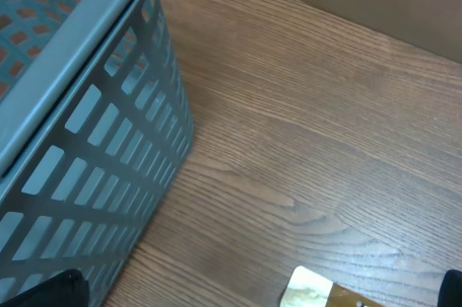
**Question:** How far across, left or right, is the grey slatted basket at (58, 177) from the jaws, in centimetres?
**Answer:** Left: 10.7 centimetres

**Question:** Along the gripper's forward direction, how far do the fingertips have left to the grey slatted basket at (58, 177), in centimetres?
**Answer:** 8.6 centimetres

